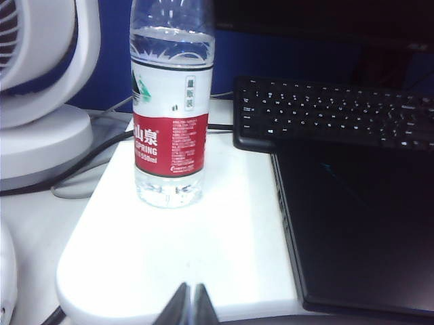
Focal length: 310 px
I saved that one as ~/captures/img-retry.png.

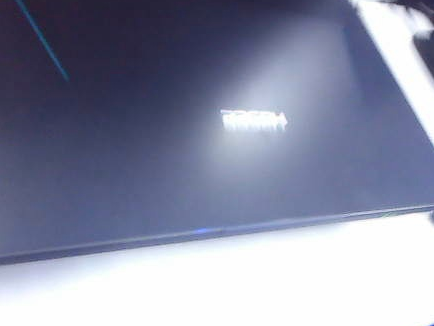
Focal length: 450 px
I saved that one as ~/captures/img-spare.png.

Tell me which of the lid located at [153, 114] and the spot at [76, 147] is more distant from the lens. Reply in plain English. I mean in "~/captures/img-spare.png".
Farther: the lid located at [153, 114]
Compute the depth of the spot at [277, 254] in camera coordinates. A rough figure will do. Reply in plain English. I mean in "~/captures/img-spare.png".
0.33 m or so.
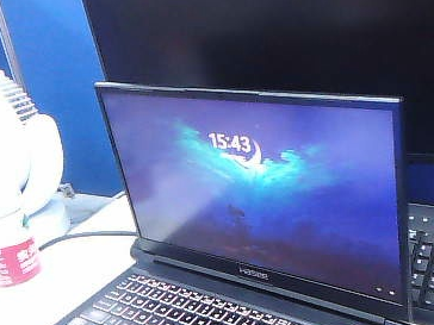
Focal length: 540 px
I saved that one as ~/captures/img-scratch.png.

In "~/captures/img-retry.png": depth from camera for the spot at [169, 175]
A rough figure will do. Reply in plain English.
Close to 0.26 m.
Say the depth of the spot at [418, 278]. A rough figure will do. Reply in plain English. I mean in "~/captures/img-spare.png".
The depth is 0.38 m.
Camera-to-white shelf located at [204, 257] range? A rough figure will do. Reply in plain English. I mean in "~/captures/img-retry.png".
Estimated at 0.23 m.
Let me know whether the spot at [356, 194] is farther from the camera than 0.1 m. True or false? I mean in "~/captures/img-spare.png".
True.
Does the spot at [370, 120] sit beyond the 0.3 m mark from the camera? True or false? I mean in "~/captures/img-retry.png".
True.
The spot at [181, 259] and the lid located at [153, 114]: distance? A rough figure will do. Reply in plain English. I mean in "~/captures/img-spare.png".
I'd say 0.09 m.
